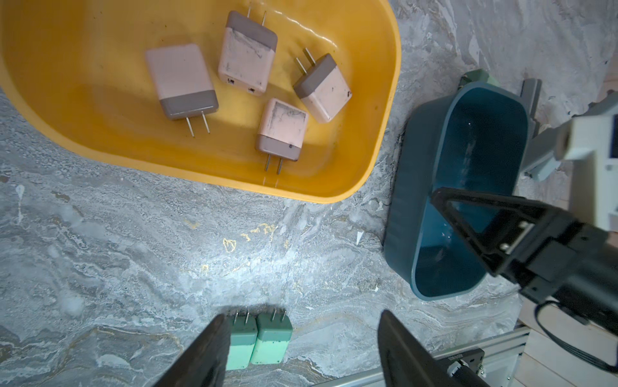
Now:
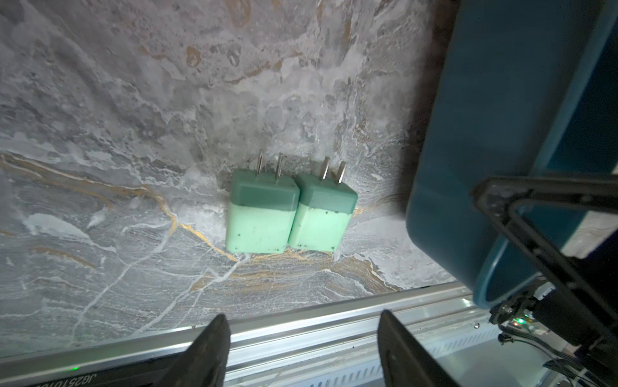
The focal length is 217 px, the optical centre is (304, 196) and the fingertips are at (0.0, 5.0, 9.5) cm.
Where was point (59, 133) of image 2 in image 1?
[130, 312]
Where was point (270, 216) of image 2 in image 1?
[240, 348]
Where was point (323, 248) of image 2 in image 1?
[272, 362]
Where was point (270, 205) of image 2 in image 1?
[240, 342]
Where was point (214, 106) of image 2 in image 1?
[213, 287]
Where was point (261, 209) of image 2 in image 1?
[235, 346]
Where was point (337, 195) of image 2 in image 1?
[279, 331]
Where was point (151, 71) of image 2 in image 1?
[183, 277]
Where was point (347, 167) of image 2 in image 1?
[289, 306]
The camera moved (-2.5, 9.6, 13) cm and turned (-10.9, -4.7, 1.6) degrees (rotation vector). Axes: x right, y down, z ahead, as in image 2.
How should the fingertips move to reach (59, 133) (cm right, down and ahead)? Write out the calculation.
In image 1: (130, 312)
Lens distortion: small, but non-square pixels can throw off triangulation
Depth by eye: about 10.8 cm
Right of the camera: about -12.3 cm
Down from the camera: about -3.0 cm
Offset = (right, down, depth) - fingertips = (-12.3, -3.0, 10.8) - (0.0, 5.0, 9.5) = (-12.3, -8.0, 1.3) cm
Would the fingertips close on that exact spot? no
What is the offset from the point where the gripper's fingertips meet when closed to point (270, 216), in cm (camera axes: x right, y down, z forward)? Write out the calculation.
In image 1: (240, 348)
Lens distortion: small, but non-square pixels can throw off triangulation
Depth by eye: about 13.1 cm
Right of the camera = (x - centre x) * depth / focal length = (270 - 304) * 13.1 / 217 = -2.1 cm
Down from the camera = (y - centre y) * depth / focal length = (216 - 196) * 13.1 / 217 = 1.2 cm
Offset = (right, down, depth) - fingertips = (-2.1, 1.2, 13.1) - (0.0, 5.0, 9.5) = (-2.1, -3.8, 3.6) cm
Would the fingertips close on that exact spot? no
